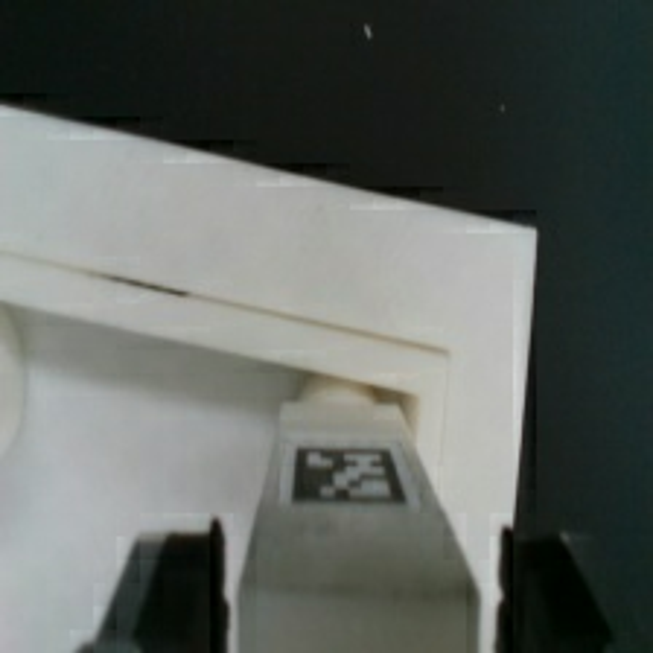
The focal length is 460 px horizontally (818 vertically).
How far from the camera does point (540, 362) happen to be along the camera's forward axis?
0.148 m

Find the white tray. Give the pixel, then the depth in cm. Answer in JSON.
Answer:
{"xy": [263, 278], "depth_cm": 11.6}

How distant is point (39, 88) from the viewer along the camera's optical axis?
5.54 inches

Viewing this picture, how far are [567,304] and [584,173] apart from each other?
2.4 cm

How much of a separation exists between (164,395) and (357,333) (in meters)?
0.065

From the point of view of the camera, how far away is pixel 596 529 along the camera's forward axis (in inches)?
6.00

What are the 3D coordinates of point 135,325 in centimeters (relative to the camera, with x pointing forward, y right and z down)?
(11.6, -4.9, 0.1)

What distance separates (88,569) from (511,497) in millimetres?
128

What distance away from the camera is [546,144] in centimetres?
14.4

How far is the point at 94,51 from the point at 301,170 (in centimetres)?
6.6

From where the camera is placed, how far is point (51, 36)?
14.0cm

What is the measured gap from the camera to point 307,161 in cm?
14.4

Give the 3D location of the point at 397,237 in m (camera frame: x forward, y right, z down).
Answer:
(0.116, 0.017, -0.012)

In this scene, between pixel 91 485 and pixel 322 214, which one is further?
pixel 91 485

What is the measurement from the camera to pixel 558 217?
0.478 feet

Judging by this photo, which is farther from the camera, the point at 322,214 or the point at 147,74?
the point at 147,74

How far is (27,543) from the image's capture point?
0.146 m
